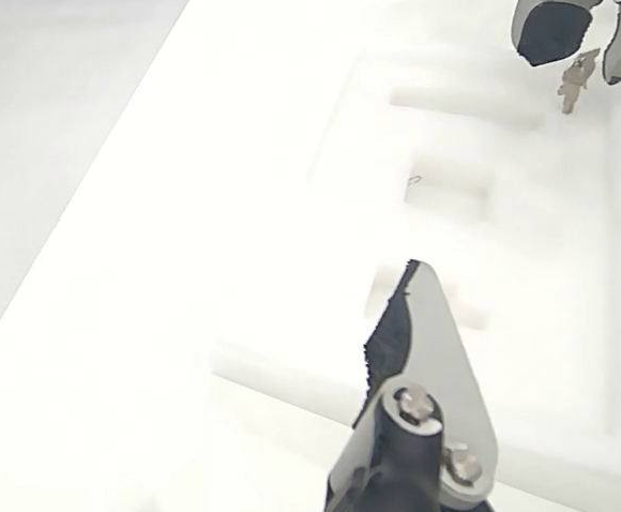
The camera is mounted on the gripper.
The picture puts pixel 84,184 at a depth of 15.2 inches.
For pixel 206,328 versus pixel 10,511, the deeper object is pixel 206,328.
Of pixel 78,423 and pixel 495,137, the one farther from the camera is pixel 495,137.
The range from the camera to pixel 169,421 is 11.0 inches.
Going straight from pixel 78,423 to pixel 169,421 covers 2.1 inches.
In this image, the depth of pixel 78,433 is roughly 10.6 inches.
